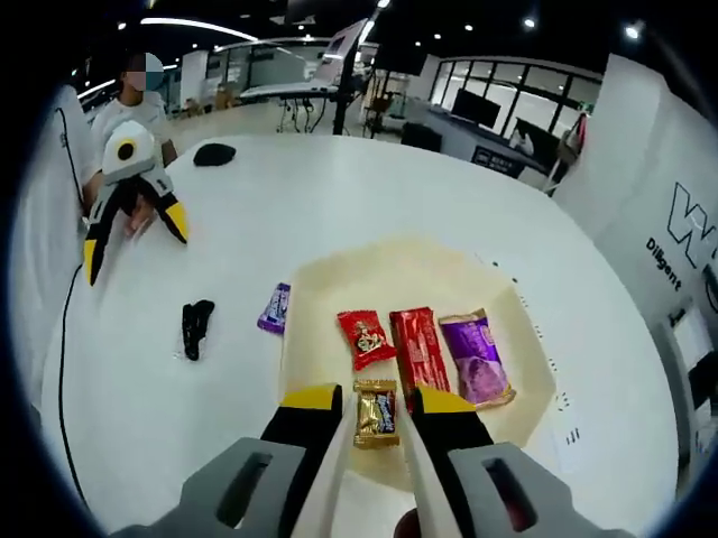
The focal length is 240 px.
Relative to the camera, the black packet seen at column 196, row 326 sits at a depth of 14 centimetres.
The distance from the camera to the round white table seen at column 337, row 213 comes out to 28 centimetres.
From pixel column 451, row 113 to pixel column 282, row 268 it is 287 centimetres.
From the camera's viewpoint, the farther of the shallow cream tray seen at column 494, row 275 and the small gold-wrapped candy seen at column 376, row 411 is the shallow cream tray.
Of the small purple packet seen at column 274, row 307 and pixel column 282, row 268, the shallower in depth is the small purple packet seen at column 274, row 307.
